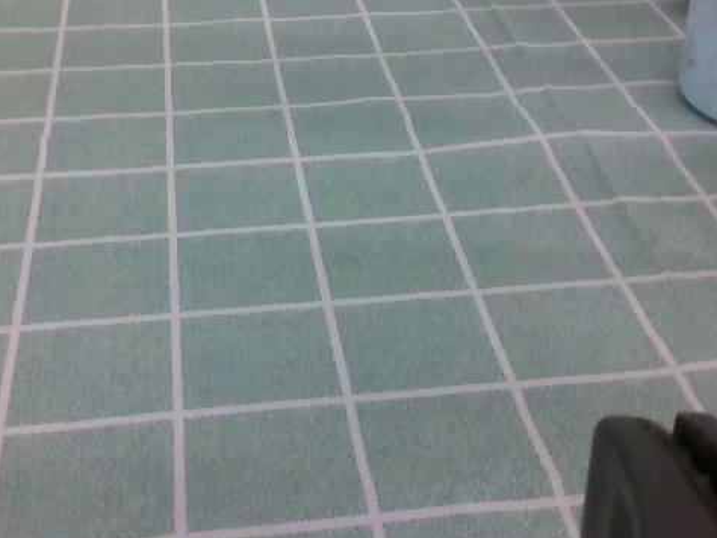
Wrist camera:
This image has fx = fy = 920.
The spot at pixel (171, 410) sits 259mm from the camera.
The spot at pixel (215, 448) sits 250mm from the camera.
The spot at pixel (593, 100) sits 406mm from the camera.
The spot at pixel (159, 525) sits 231mm from the camera.
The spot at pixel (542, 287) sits 308mm from the camera.
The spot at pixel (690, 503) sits 92mm from the camera.
